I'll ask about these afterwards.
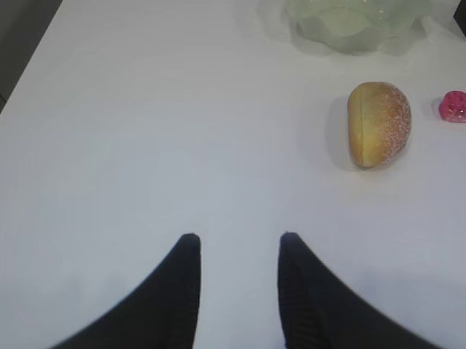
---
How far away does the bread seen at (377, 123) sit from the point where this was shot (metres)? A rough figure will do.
roughly 0.37 metres

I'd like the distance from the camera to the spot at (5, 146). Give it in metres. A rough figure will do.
roughly 0.44 metres

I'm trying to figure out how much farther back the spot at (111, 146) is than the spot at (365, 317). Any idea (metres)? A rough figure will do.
roughly 0.36 metres

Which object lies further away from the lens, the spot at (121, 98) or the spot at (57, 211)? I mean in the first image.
the spot at (121, 98)

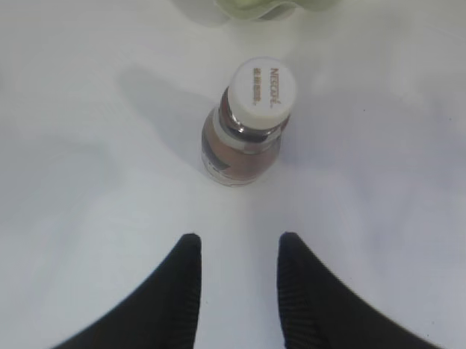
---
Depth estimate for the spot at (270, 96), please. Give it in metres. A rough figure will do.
roughly 0.17 metres

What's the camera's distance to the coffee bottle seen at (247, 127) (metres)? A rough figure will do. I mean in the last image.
roughly 0.18 metres

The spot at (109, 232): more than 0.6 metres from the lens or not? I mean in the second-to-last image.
no

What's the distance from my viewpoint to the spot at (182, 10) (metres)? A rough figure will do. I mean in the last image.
roughly 0.35 metres

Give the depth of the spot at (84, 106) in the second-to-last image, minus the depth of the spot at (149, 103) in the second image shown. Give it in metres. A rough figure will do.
0.14 metres

